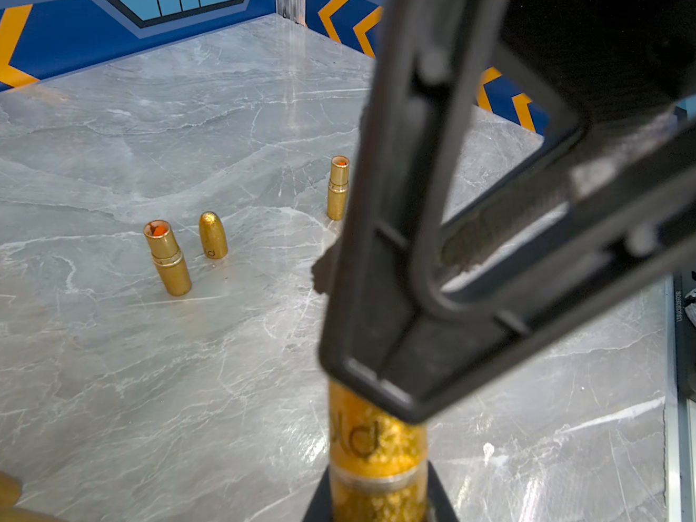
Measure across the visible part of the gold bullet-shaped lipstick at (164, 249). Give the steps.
Actual size ≈ 5.7 cm
Edges: (151, 221), (184, 294)
Apparent size = √((184 - 151)² + (294 - 221)²) = 80 px
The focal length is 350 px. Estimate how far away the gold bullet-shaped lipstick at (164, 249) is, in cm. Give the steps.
Distance from the camera = focal length × actual size / apparent size = 350 × 5.7 / 80 = 24.9 cm
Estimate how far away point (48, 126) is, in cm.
36.1
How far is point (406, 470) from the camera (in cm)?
6.5
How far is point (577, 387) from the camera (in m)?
0.290
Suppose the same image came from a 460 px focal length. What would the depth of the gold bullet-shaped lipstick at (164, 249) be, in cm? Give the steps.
Distance from the camera = focal length × actual size / apparent size = 460 × 5.7 / 80 = 32.8 cm
